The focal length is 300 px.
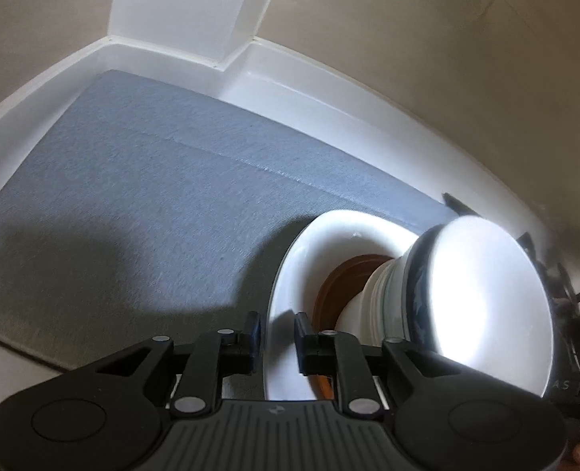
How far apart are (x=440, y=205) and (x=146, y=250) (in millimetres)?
383

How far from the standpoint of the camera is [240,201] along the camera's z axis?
24.4cm

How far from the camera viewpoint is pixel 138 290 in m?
0.17

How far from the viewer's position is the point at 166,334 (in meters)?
0.16

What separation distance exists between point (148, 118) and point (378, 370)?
276 millimetres

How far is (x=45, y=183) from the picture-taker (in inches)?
6.55

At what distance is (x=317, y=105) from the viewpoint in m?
0.42

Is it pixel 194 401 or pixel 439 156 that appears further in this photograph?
pixel 439 156

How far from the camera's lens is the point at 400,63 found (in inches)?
14.95

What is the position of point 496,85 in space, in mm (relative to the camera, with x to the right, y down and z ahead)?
(348, -255, 362)

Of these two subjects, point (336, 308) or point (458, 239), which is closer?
point (458, 239)

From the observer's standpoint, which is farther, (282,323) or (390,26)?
(390,26)

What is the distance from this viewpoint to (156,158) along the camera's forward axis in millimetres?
228

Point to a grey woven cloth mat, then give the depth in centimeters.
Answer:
(135, 187), 20.5 centimeters

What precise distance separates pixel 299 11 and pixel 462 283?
16.28 inches

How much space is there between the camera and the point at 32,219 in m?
0.15

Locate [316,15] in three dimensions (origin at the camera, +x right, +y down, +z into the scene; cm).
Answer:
(4.0, -31.9, 34.2)

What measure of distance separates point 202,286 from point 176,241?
0.04m
